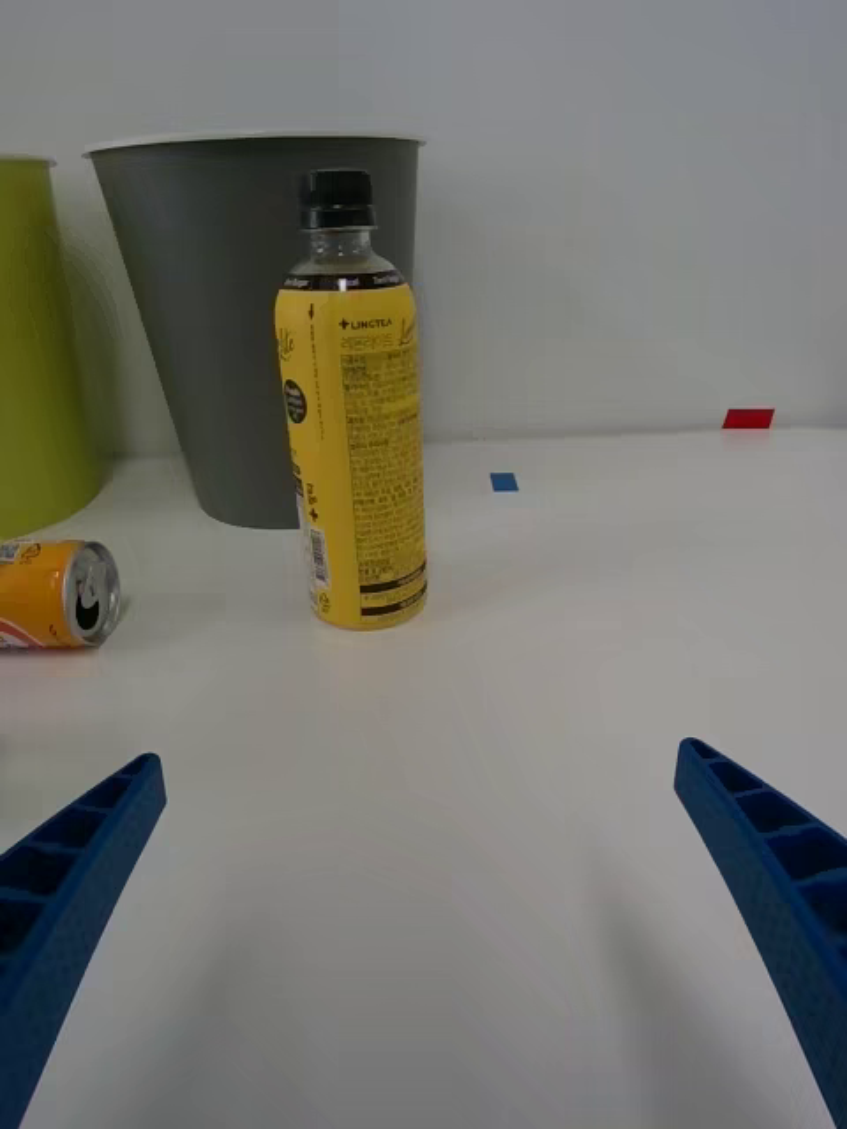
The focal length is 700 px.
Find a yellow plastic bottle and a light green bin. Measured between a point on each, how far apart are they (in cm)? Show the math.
Yellow plastic bottle: at (353, 420), depth ≈ 30.2 cm
Light green bin: at (41, 346), depth ≈ 45.7 cm
Offset in the image plane ≈ 23.9 cm
Depth offset = 45.7 - 30.2 = 15.5 cm
Total distance = √(offset in the image plane² + depth offset²) = √(23.9² + 15.5²) = 28.5 cm
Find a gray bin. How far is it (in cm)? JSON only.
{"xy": [249, 299], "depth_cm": 38.8}
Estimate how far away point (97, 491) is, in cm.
54.8
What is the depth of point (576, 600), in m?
0.378
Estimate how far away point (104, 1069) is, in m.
0.177
